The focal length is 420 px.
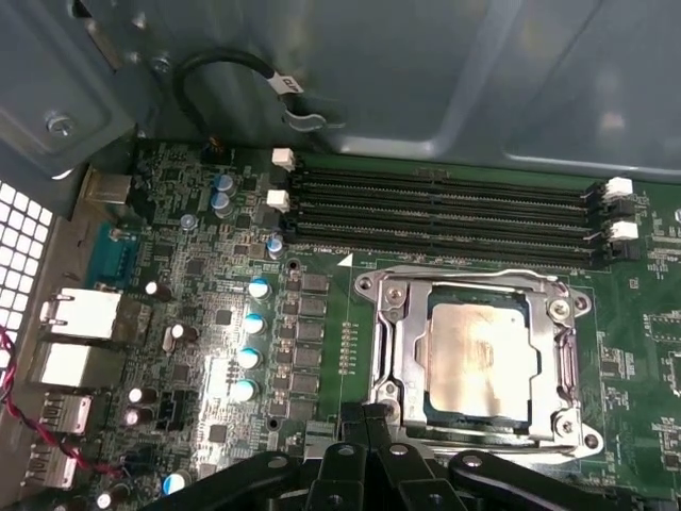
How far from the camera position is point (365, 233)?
0.189 m

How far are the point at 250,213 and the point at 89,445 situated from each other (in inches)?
4.39

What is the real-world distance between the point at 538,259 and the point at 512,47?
9.1 cm

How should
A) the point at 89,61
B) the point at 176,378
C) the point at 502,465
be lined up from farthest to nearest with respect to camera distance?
the point at 176,378
the point at 89,61
the point at 502,465

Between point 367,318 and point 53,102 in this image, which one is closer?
point 53,102

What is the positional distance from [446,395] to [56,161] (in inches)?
6.42

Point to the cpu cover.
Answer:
(399, 352)

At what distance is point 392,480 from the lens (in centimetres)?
9.7

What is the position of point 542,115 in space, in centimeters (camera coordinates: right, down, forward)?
(8.1, -5.7, 16.6)

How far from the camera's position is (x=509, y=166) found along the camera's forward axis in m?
0.200

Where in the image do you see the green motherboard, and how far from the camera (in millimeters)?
(214, 320), 178 millimeters

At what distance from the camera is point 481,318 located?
0.172 m

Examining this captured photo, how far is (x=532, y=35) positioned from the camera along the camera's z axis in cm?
13.0

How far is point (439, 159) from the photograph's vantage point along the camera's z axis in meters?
0.201

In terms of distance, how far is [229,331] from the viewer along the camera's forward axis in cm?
17.7

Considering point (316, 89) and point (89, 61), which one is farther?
point (316, 89)

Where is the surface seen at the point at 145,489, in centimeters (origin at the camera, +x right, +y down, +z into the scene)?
(-7.4, 8.7, 15.9)

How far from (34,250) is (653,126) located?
0.236 m

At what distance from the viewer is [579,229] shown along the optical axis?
0.189 m
